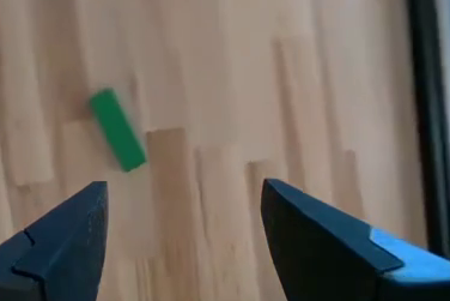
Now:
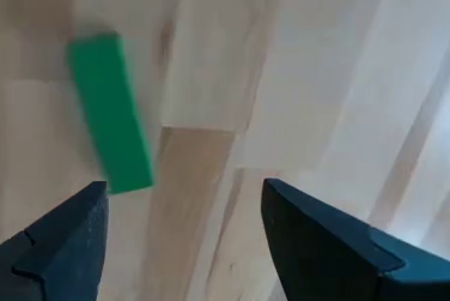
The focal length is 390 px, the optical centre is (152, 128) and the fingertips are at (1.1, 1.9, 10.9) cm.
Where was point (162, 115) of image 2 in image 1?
[143, 126]
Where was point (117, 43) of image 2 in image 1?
[113, 92]
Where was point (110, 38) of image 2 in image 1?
[109, 91]
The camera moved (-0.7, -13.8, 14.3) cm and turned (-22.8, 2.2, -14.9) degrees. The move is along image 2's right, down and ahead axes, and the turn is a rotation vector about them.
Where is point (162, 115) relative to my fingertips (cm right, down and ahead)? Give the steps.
Same point in image 1: (143, 126)
Lens distortion: small
Corrected for the turn = (143, 126) rotated by (22.8, -2.2, 14.9) degrees = (149, -41)
Parallax in y = -41 - 115 = -156 px
Pixels from centre = -41 - 128 = -169 px
Depth = (focal length · move down - pixels from centre · move ahead) / parallax = (390 · (-13.8) - (-169) · 14.3) / (-156) = (-5382 - (-2416.7)) / (-156) = -2965.3 / (-156) = 19.0 cm
Right of the camera = (x - centre x) · depth / focal length = (162 - 152) · 19.0 / 390 = 0.5 cm
Down from the camera = (y - centre y) · depth / focal length = (115 - 128) · 19.0 / 390 = -0.6 cm
From the fingertips = (right, down, depth) - fingertips = (0.5, -0.6, 19.0) - (1.1, 1.9, 10.9) = (-0.6, -2.5, 8.1) cm
Between the fingers? no
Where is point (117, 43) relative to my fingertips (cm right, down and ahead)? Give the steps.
Same point in image 1: (113, 92)
Lens distortion: small
Corrected for the turn = (113, 92) rotated by (22.8, -2.2, 14.9) degrees = (126, -92)
Parallax in y = -92 - 43 = -135 px
Pixels from centre = -92 - 128 = -220 px
Depth = (focal length · move down - pixels from centre · move ahead) / parallax = (390 · (-13.8) - (-220) · 14.3) / (-135) = (-5382 - (-3146)) / (-135) = -2236 / (-135) = 16.6 cm
Right of the camera = (x - centre x) · depth / focal length = (117 - 152) · 16.6 / 390 = -1.5 cm
Down from the camera = (y - centre y) · depth / focal length = (43 - 128) · 16.6 / 390 = -3.6 cm
From the fingertips = (right, down, depth) - fingertips = (-1.5, -3.6, 16.6) - (1.1, 1.9, 10.9) = (-2.6, -5.5, 5.7) cm
Between the fingers? no
